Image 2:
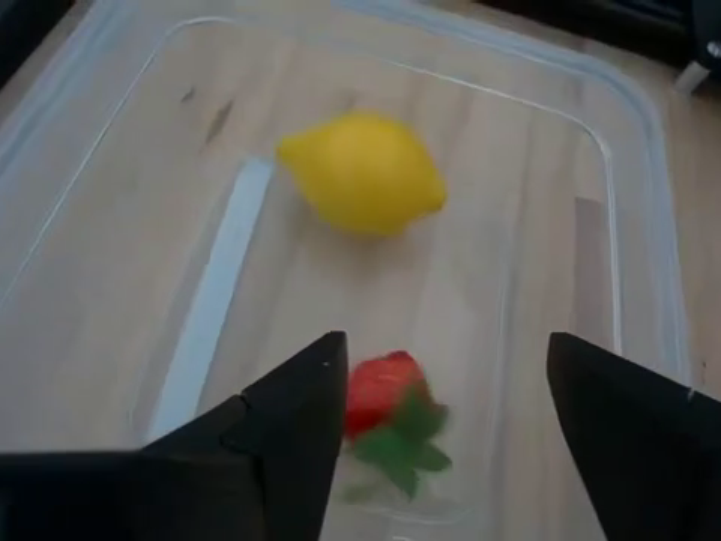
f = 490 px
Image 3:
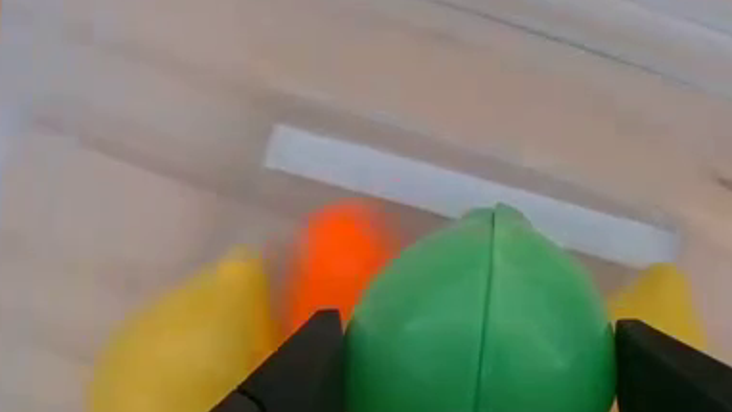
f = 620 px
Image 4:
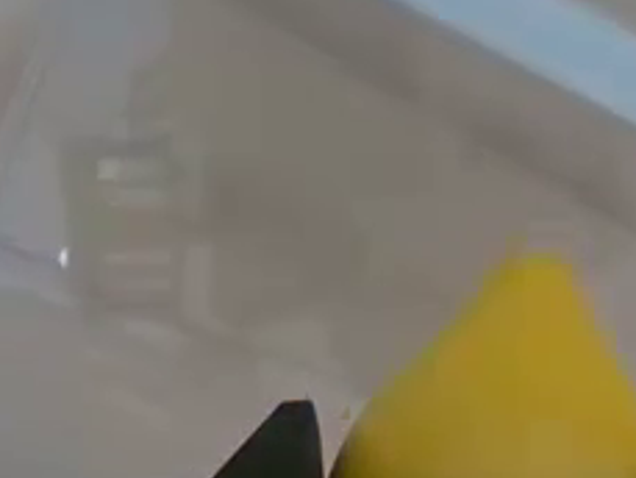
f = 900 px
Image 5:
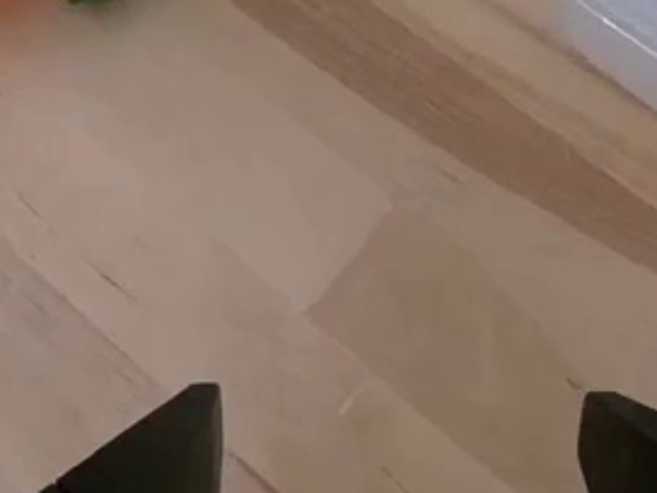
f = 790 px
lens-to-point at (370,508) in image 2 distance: 14.9 cm
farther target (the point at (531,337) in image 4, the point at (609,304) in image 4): the point at (609,304) in image 4
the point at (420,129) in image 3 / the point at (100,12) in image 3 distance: 9.4 cm
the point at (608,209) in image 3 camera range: 16.6 cm
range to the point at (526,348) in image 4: 10.6 cm
